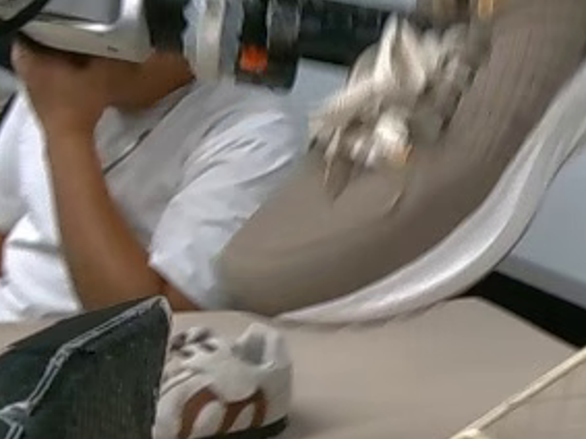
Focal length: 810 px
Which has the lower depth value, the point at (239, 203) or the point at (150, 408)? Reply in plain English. In the depth comparison of the point at (239, 203) and the point at (150, 408), the closer one is the point at (150, 408).
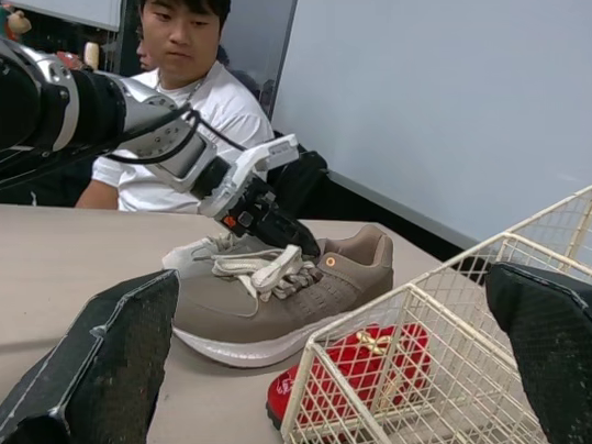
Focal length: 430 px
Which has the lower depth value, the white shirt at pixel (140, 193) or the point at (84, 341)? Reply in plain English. In the depth comparison of the white shirt at pixel (140, 193) and the point at (84, 341), the closer one is the point at (84, 341).
